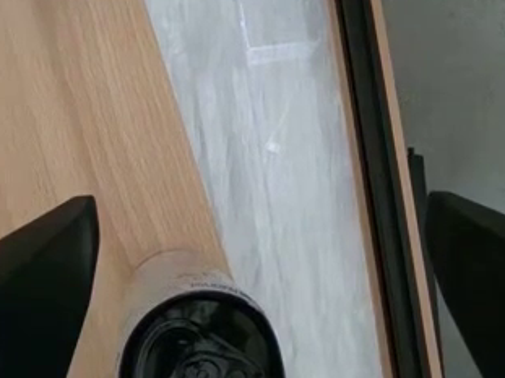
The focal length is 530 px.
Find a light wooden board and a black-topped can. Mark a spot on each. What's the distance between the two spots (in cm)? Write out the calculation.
Light wooden board: at (5, 104), depth ≈ 32.1 cm
Black-topped can: at (200, 356), depth ≈ 16.3 cm
Gap in the image plane ≈ 15.0 cm
Depth gap = 32.1 − 16.3 = 15.8 cm
Straight-line distance = √(gap in the image plane² + depth gap²) = √(15.0² + 15.8²) = 21.8 cm
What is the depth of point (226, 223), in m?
0.372
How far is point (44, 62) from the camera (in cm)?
32.7
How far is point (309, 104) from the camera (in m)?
0.389
